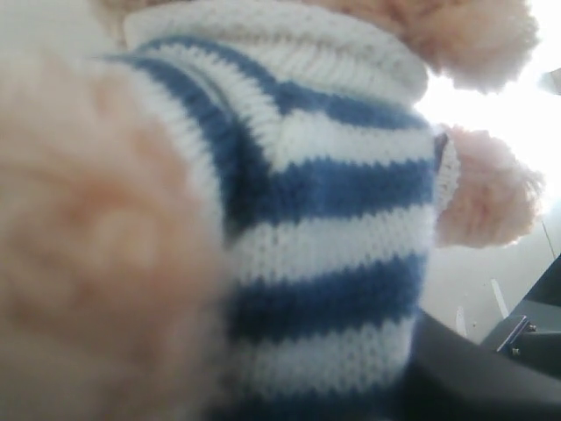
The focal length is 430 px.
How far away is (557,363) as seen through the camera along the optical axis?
439 mm

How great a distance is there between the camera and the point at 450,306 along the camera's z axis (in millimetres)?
491

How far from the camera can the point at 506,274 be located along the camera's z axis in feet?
2.013

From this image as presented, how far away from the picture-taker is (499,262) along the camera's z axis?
2.000 feet

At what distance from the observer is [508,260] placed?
24.94 inches

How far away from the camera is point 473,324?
512 millimetres

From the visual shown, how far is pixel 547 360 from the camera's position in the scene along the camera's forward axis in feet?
1.484

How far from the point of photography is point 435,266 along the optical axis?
496mm

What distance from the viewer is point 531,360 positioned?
0.469 meters
